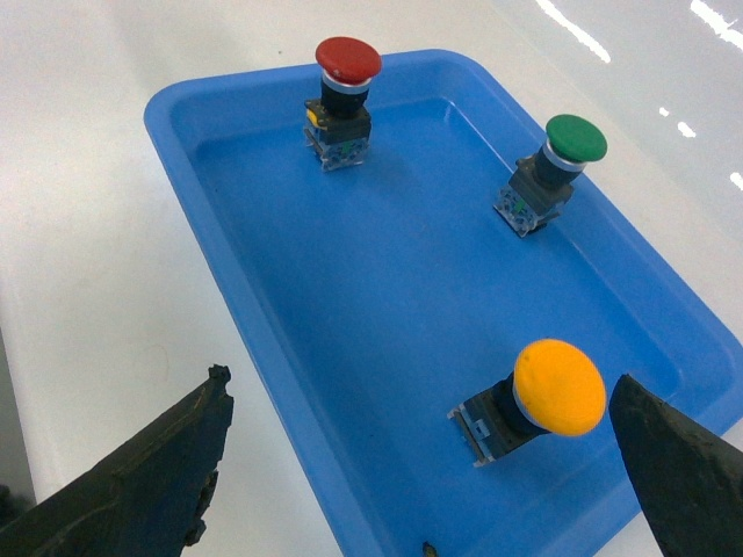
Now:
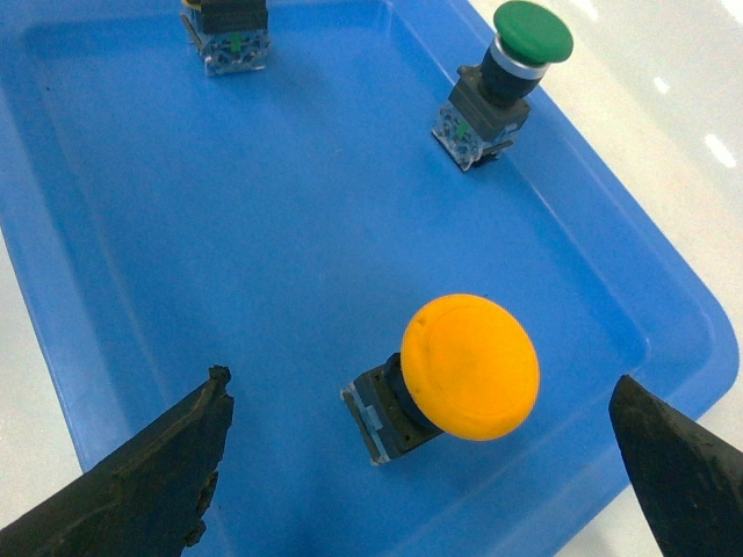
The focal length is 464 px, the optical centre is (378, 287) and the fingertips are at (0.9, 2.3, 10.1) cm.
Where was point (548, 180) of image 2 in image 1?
[589, 242]
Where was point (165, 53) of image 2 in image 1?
[291, 155]
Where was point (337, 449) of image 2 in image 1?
[448, 454]
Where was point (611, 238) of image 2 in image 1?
[643, 288]
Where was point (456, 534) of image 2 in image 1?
[539, 521]
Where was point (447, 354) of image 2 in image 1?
[545, 379]
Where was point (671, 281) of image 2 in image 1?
[696, 322]
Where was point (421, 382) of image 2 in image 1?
[531, 397]
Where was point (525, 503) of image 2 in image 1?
[590, 496]
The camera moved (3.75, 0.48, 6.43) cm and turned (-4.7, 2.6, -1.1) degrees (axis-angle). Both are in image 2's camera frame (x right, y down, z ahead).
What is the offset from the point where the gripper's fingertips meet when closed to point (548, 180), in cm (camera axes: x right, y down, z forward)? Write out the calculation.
Same point in image 1: (589, 242)
Lens distortion: small
Corrected for the turn = (589, 242) rotated by (4.7, -2.6, 1.1) degrees = (567, 208)
Shift in y = 208 - 180 = 28 px
Pixels from centre = 208 - 287 = -79 px
Depth = (focal length * move down - pixels from centre * move ahead) / shift = (464 * 0.48 - (-79) * 6.43) / 28 = (222.72 - (-507.97)) / 28 = 730.69 / 28 = 26.1 cm
Right of the camera = (x - centre x) * depth / focal length = (548 - 378) * 26.1 / 464 = 9.6 cm
Down from the camera = (y - centre y) * depth / focal length = (180 - 287) * 26.1 / 464 = -6.0 cm
Offset = (right, down, depth) - fingertips = (9.6, -6.0, 26.1) - (0.9, 2.3, 10.1) = (8.7, -8.3, 16.0) cm
Would closing now pinch that exact spot? no
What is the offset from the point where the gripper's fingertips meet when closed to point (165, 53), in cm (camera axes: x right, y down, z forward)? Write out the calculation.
Same point in image 1: (291, 155)
Lens distortion: small
Corrected for the turn = (291, 155) rotated by (4.7, -2.6, 1.1) degrees = (269, 109)
Shift in x = 269 - 165 = 104 px
Pixels from centre = 269 - 378 = -109 px
Depth = (focal length * move right - pixels from centre * move ahead) / shift = (464 * 3.75 - (-109) * 6.43) / 104 = (1740 - (-700.87)) / 104 = 2440.87 / 104 = 23.5 cm
Right of the camera ~ -10.9 cm
Down from the camera ~ -12.0 cm
Offset = (right, down, depth) - fingertips = (-10.9, -12.0, 23.5) - (0.9, 2.3, 10.1) = (-11.8, -14.3, 13.4) cm
Would closing now pinch that exact spot? no
